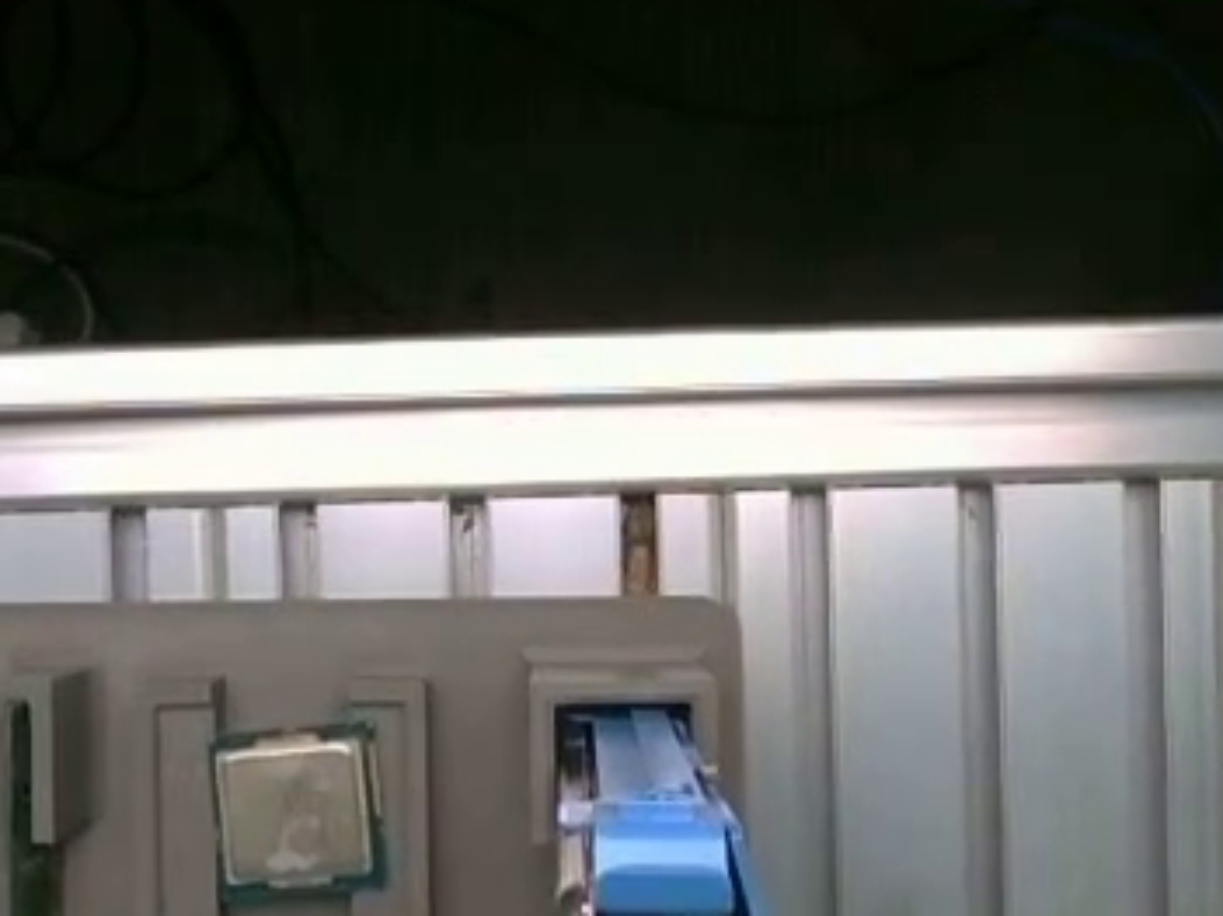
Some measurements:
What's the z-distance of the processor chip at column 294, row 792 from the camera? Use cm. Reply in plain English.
In this image, the depth of the processor chip at column 294, row 792 is roughly 30.2 cm.
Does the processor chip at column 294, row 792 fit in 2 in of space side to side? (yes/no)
Yes.
